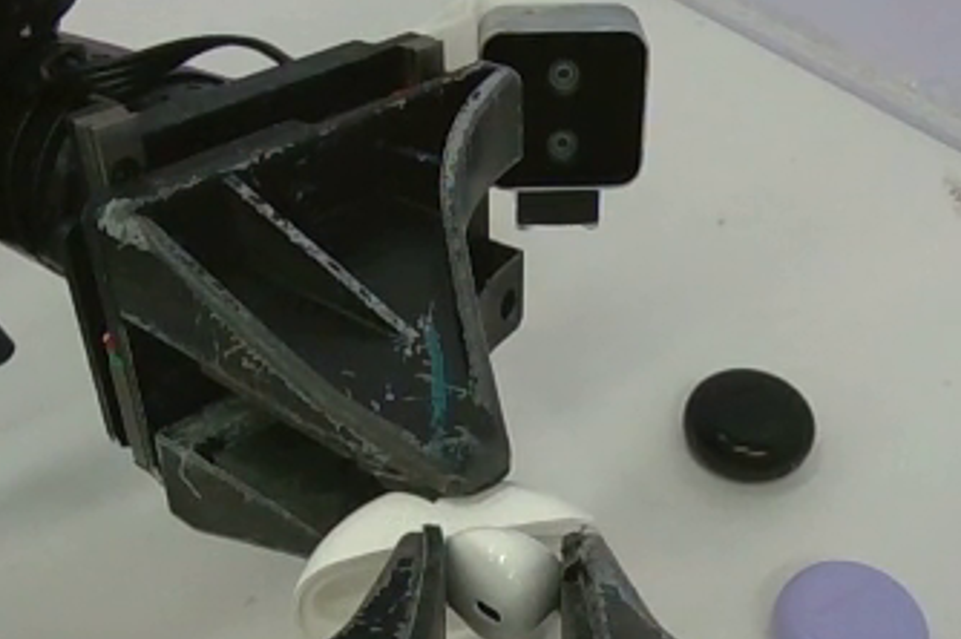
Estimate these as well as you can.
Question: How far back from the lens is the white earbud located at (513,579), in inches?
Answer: 5.5

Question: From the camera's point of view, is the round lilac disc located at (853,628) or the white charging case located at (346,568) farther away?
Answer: round lilac disc

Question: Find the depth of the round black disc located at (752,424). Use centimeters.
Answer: 41.2

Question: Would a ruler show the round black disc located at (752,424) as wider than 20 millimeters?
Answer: yes

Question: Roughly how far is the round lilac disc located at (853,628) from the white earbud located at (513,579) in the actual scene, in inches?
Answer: 9.4

